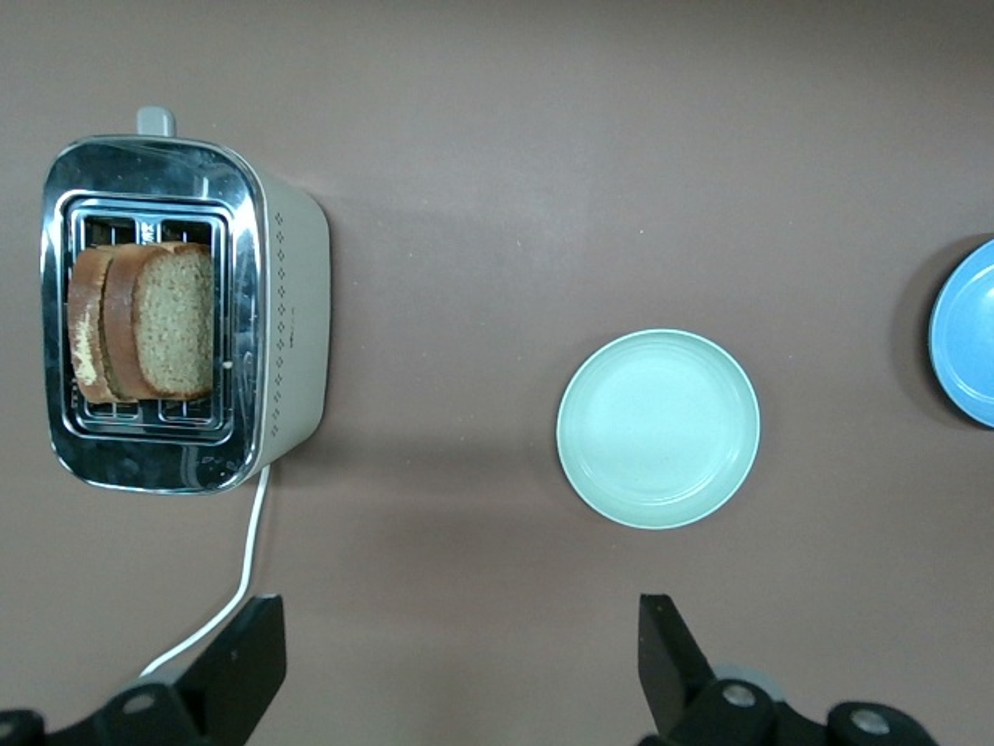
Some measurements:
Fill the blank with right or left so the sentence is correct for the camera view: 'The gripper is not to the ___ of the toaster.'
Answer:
left
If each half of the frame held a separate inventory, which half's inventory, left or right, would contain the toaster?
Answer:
left
